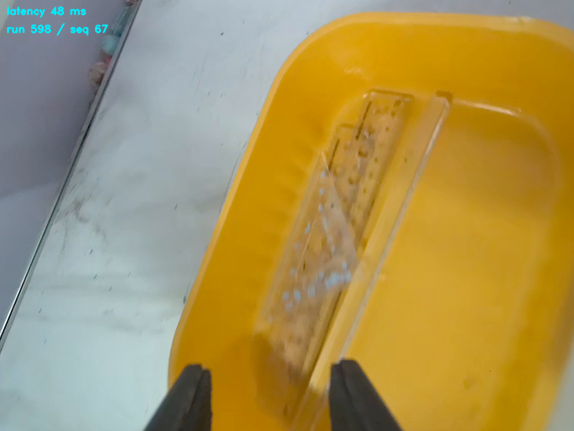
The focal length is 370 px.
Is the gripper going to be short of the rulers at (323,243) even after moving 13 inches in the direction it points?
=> No
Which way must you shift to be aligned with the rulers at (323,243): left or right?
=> right
